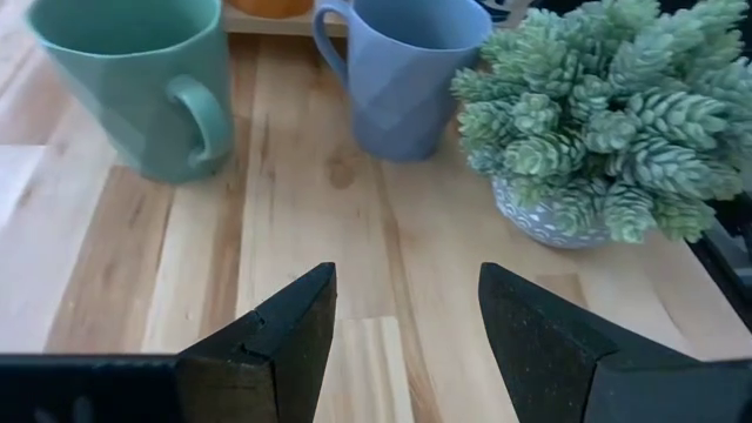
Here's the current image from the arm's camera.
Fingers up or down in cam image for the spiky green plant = up
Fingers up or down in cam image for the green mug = up
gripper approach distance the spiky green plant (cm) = 8.4
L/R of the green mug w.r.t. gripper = left
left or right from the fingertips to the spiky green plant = right
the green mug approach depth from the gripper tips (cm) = 10.6
